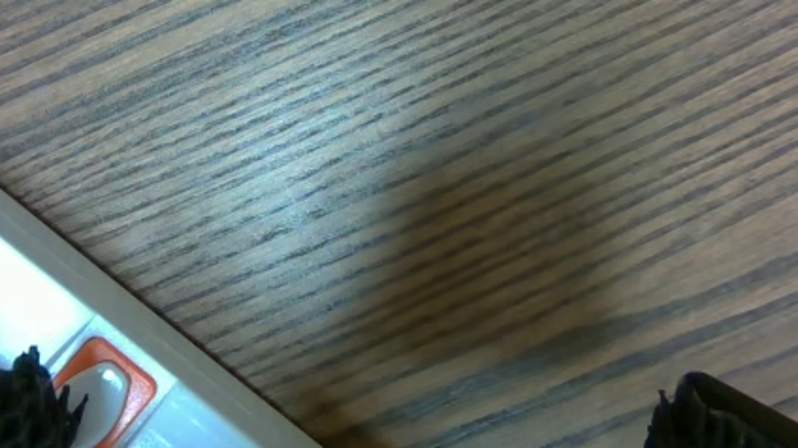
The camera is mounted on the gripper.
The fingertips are 0.030 meters off the table.
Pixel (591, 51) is 0.000 meters above the table.
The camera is 0.125 meters above the table.
